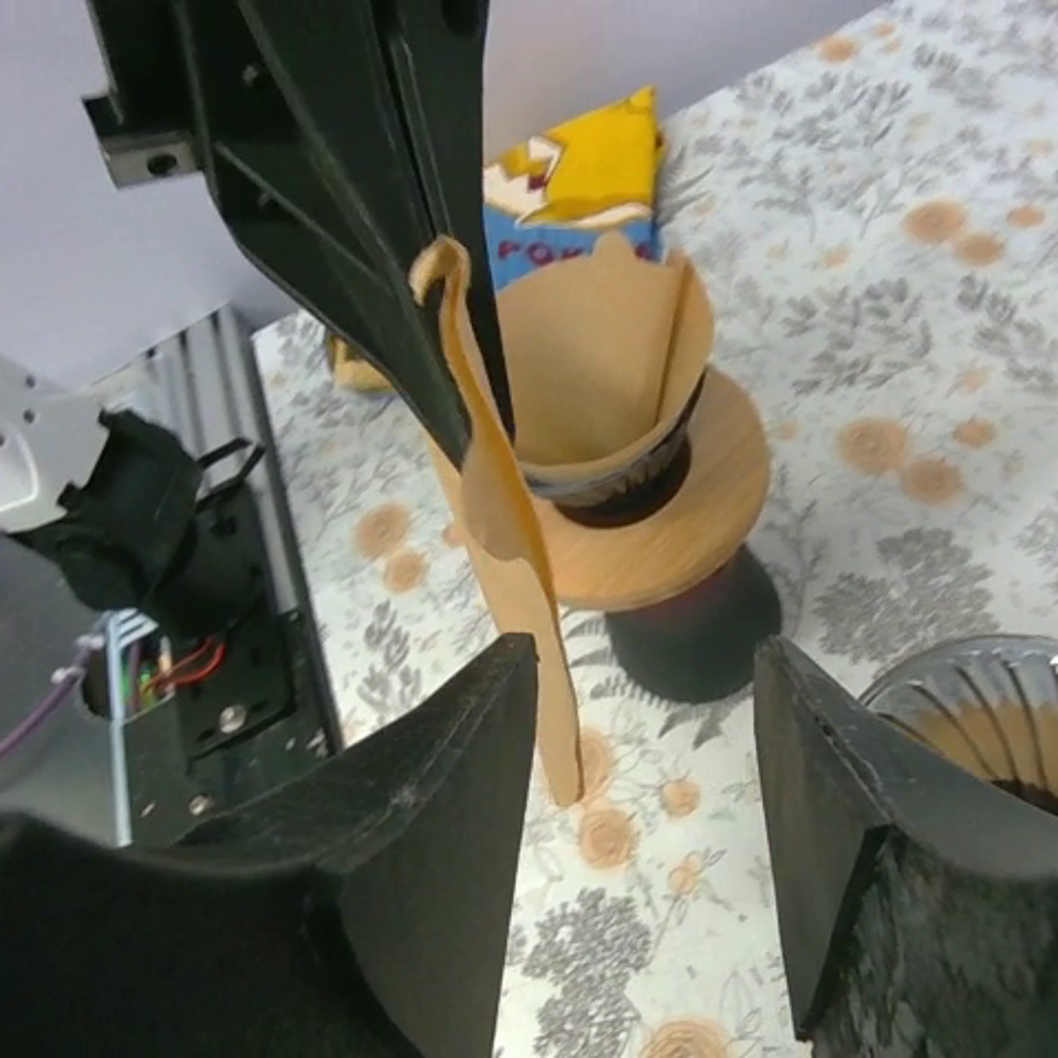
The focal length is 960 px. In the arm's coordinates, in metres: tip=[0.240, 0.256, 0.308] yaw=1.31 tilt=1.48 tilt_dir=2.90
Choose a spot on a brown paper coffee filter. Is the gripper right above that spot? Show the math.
Brown paper coffee filter: at (609, 329)
Spot straight below the gripper: (857, 987)
Gap right in the picture ≈ -0.045 m
Gap up in the picture ≈ 0.196 m
Picture right, in the arm's axes = (cos(yaw), sin(yaw)) = (cos(1.31), sin(1.31)) = (0.258, 0.966)
Picture up, in the arm's axes = (-sin(yaw), cos(yaw)) = (-0.966, 0.258)
Move = gap right × picture right + gap up × picture up = -0.045 × (0.258, 0.966) + 0.196 × (-0.966, 0.258) = (-0.201, 0.007) m
Goal = tip + move = (0.240, 0.256) + (-0.201, 0.007) = (0.039, 0.263) m
Length of the move = √((-0.201)² + 0.007²) = 0.201 m
Lined up (within 0.02 m)? 0.201 ≥ 0.02, so no
